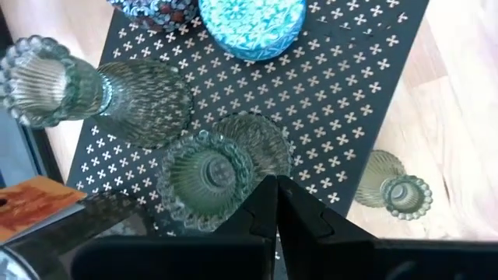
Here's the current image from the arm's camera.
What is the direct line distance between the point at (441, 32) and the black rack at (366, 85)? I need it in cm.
20 centimetres
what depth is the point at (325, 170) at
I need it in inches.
7 inches
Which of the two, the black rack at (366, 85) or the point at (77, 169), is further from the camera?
the point at (77, 169)
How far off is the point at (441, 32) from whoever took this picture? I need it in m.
0.28 metres
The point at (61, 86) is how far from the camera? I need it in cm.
11 centimetres
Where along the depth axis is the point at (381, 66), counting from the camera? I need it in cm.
17 centimetres
